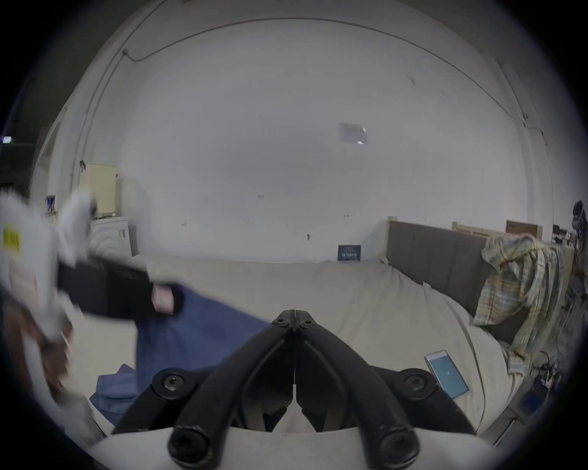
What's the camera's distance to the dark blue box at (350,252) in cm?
Estimated at 125.3 centimetres.

